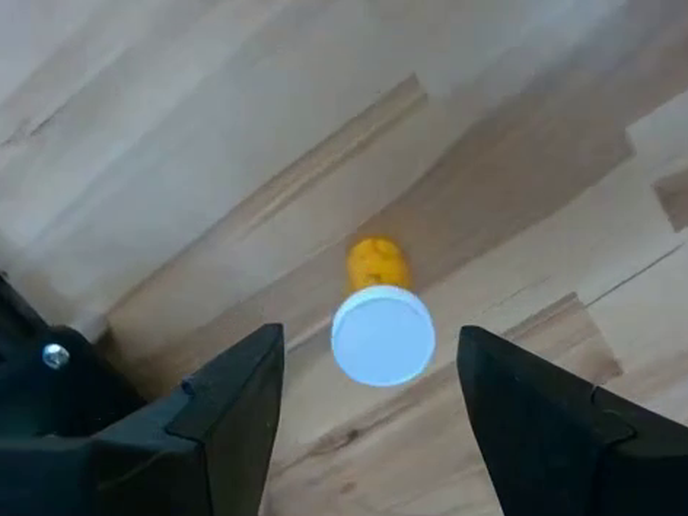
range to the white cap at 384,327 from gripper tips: 0.7 centimeters
